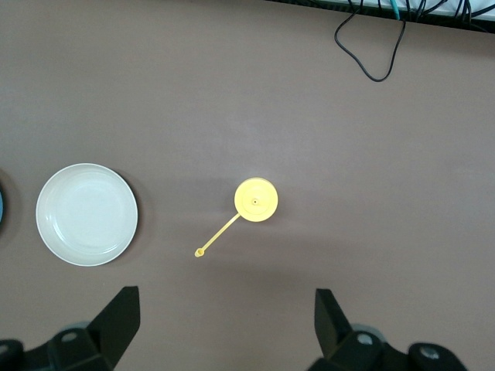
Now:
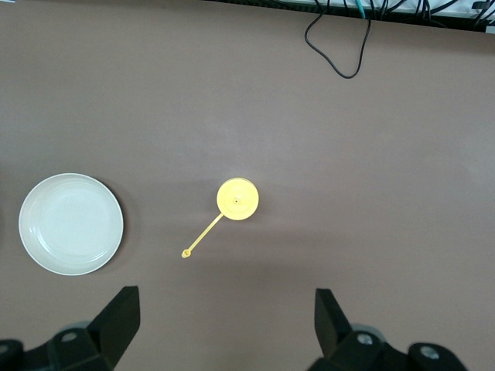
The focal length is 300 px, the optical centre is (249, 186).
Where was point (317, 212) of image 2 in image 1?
[337, 219]
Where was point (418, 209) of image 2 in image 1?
[444, 223]
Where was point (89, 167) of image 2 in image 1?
[107, 158]
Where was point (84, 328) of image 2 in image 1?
on the gripper
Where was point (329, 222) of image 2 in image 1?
[349, 231]
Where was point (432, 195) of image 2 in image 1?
[461, 209]
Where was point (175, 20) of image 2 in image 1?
[202, 14]
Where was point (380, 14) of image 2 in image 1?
[415, 15]
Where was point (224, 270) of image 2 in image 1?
[237, 272]
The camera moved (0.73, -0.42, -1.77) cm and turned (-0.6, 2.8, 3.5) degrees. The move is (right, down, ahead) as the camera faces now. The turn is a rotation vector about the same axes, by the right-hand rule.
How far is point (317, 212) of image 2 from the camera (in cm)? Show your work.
Same point in image 1: (337, 219)
Lens distortion: small
Without the rotation = (337, 219) rotated by (0.6, -2.8, -3.5) degrees = (323, 211)
Shift in x = 323 - 317 = 6 px, too small to triangulate
Depth by eye ≈ 60.8 cm
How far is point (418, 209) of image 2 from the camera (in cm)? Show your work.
Same point in image 1: (444, 223)
Lens distortion: small
Without the rotation = (444, 223) rotated by (0.6, -2.8, -3.5) degrees = (425, 208)
Shift in x = 425 - 418 = 7 px, too small to triangulate
Depth by eye ≈ 61.4 cm
